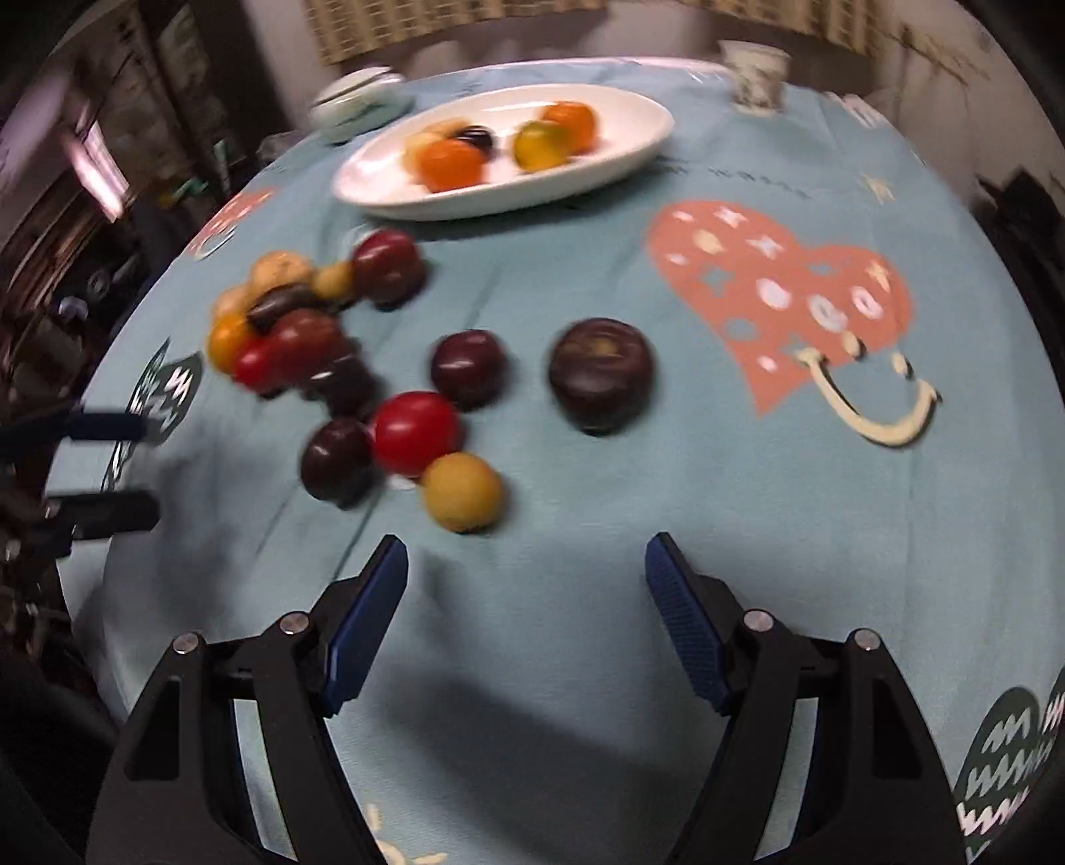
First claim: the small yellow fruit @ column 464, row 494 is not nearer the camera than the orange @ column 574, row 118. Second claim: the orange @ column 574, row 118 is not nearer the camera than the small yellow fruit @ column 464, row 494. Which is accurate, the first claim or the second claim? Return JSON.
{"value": "the second claim"}

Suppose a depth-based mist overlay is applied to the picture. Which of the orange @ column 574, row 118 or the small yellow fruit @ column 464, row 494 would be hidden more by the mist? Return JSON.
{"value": "the orange"}

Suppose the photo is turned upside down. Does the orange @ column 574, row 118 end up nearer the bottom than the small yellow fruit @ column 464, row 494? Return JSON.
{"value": "yes"}

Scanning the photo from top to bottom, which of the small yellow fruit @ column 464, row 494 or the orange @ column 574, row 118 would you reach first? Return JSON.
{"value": "the orange"}

